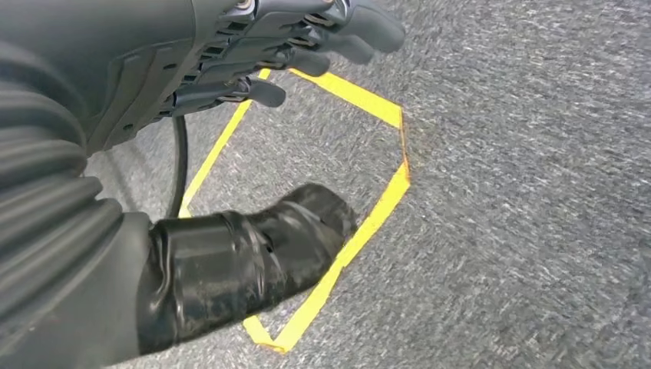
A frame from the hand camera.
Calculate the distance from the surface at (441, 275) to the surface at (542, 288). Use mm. 85 millimetres
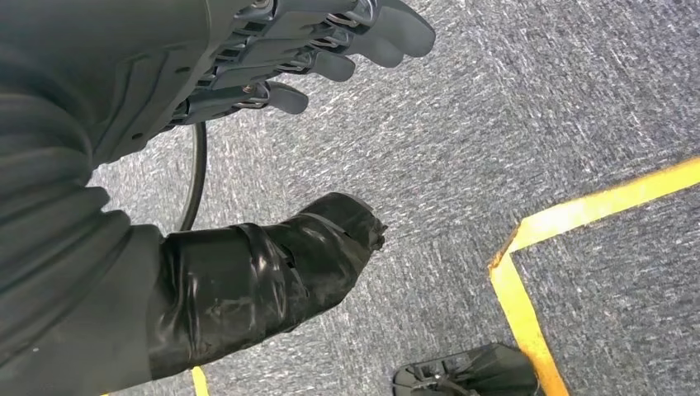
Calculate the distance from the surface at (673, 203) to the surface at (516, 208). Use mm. 110 millimetres
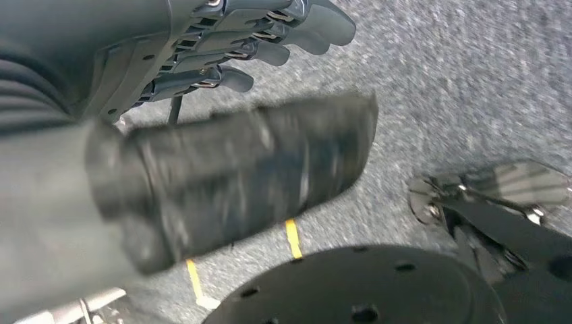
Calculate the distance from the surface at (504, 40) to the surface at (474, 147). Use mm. 94 millimetres
